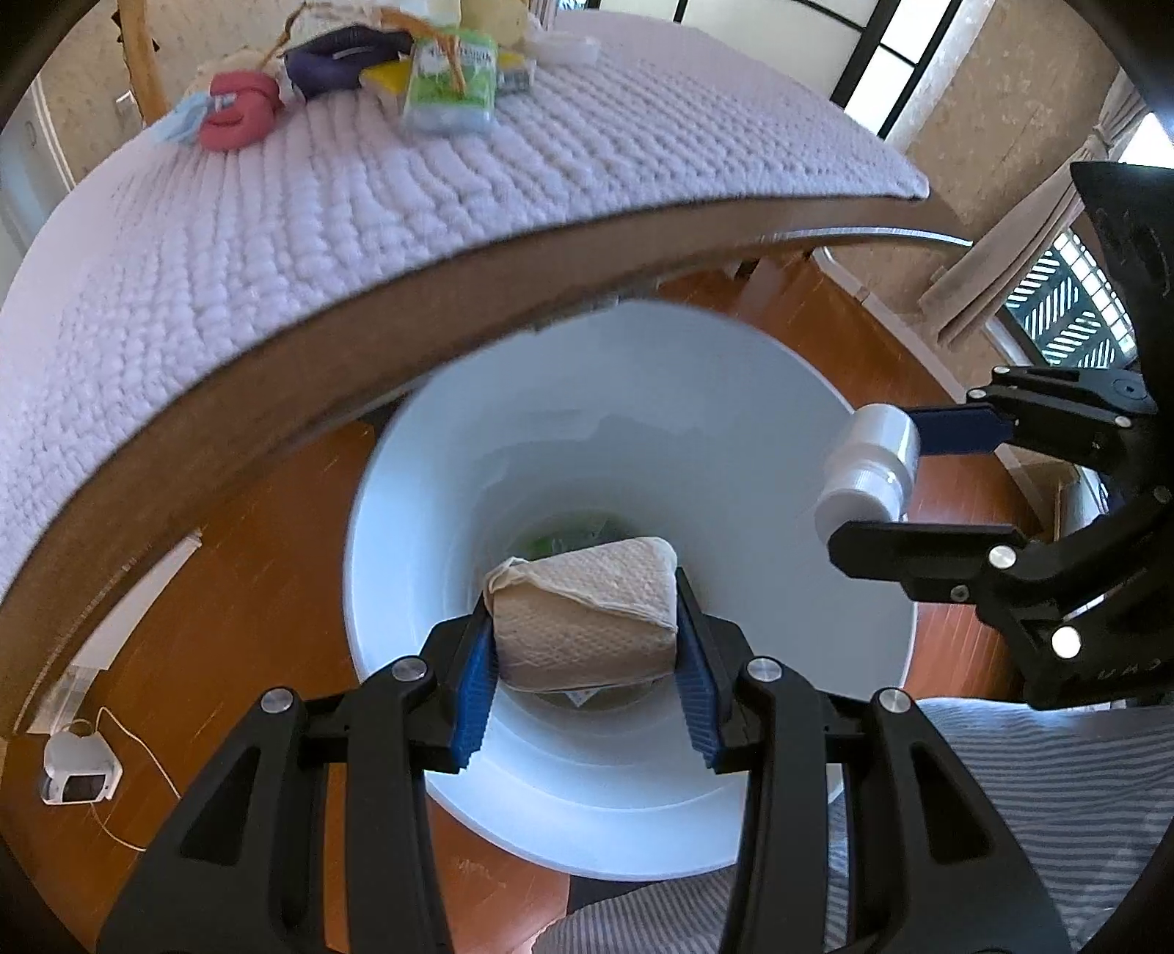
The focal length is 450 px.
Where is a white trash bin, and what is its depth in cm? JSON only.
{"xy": [829, 609], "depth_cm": 23.4}
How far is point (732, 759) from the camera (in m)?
0.06
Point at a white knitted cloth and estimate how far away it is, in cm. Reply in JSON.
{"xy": [308, 235], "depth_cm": 9.9}
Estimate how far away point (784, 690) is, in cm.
6.7
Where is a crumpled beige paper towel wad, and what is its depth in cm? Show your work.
Location: (587, 609)
Endpoints: (495, 637), (676, 608)
Size in pixels = √((676 − 495)² + (637 − 608)²) = 183 px
Actual size ≈ 3.7 cm
Depth = focal length × actual size ÷ size in pixels = 450 × 3.7 ÷ 183 = 9.1 cm
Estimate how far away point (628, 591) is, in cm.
8.7
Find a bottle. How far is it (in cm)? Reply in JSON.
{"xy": [869, 470], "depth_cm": 9.9}
